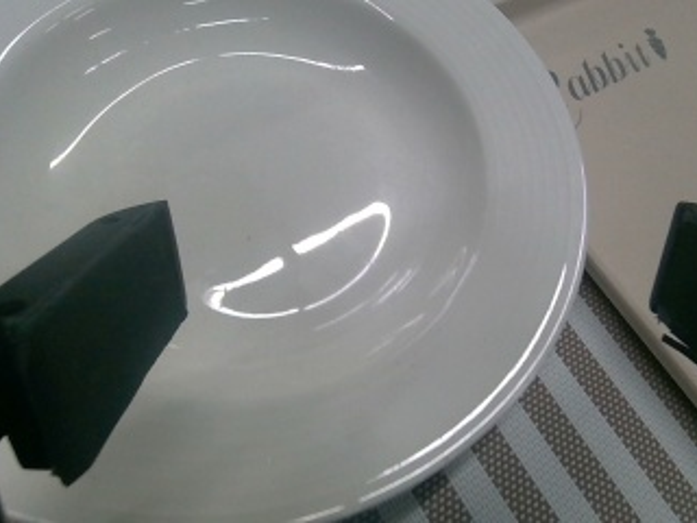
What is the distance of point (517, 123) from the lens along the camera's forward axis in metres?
0.16

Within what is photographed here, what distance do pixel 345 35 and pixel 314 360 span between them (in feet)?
0.42

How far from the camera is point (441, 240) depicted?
0.16 m

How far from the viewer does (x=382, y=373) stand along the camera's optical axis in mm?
125

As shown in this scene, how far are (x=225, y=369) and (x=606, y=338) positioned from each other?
0.13 m

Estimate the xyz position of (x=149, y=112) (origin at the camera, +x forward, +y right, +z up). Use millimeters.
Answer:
(176, -72, 54)

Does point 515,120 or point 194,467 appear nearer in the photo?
point 194,467

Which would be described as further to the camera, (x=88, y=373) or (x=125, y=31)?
(x=125, y=31)

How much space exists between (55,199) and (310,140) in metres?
0.09

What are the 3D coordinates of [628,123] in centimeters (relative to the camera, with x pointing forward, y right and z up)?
(20.5, 12.8, 6.3)

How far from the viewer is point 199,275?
0.15 metres

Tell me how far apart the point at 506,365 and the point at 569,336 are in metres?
0.05

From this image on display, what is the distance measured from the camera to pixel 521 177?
0.15 meters

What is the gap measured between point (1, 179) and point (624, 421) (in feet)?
0.70

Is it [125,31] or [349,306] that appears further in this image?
[125,31]

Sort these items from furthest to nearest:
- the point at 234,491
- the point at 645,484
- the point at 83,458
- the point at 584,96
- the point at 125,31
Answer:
1. the point at 584,96
2. the point at 125,31
3. the point at 645,484
4. the point at 234,491
5. the point at 83,458

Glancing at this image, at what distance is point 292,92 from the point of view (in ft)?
0.61

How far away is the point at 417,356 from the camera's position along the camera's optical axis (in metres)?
0.13

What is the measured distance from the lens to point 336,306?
15.4cm

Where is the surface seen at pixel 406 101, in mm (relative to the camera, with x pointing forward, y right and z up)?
(181, 23, 62)

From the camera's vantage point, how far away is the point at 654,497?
0.472 ft

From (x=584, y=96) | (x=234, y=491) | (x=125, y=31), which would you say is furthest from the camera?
(x=584, y=96)

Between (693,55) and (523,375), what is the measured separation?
0.700 ft
